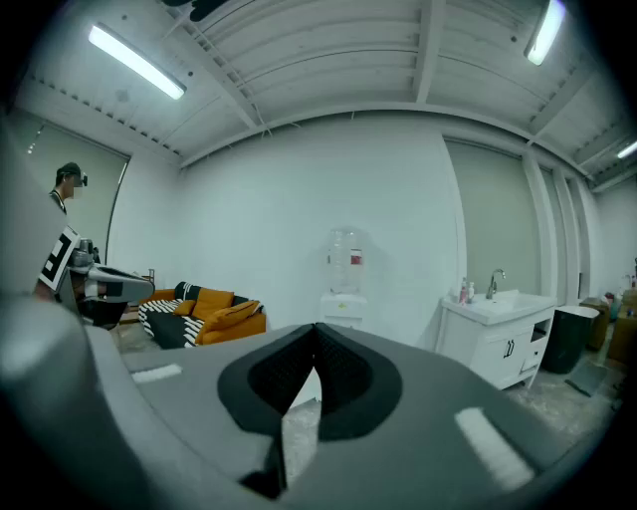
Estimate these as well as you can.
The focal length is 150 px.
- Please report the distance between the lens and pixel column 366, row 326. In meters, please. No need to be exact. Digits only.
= 1.24
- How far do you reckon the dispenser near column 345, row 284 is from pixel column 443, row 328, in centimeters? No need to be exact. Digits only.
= 105
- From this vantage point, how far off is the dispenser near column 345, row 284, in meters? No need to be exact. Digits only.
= 1.06
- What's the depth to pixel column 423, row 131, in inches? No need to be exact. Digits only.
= 48
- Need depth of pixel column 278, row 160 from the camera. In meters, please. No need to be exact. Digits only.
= 1.64
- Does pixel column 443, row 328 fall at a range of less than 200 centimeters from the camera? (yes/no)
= yes
